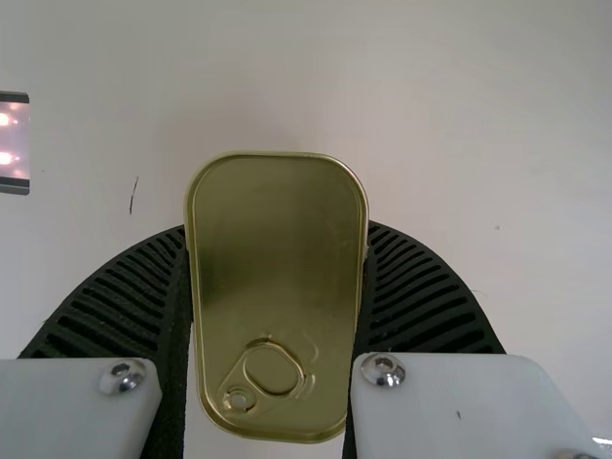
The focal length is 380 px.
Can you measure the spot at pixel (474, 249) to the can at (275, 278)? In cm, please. Approximately 12.6cm.
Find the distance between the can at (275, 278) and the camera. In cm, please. Looks like 11.9cm.
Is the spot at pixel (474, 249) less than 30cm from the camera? Yes
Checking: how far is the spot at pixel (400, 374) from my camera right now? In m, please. 0.066m.
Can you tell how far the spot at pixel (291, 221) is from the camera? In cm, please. It's roughly 11.5cm from the lens.
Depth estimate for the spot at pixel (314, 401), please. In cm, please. I'd say 12.4cm.
